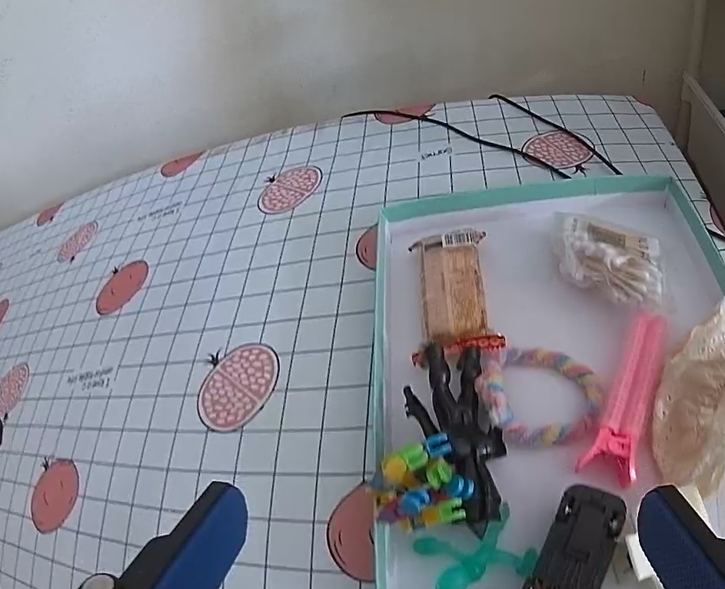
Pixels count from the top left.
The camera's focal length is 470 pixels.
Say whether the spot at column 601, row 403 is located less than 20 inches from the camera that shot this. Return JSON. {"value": true}
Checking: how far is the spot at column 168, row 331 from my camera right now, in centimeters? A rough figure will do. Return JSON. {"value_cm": 39}
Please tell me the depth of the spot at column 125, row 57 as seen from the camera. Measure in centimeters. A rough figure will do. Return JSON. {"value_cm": 55}
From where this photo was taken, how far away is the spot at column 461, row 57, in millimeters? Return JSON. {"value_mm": 522}
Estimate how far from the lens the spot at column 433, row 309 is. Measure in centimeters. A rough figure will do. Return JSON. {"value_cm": 29}
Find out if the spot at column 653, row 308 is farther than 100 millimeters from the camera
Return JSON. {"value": true}
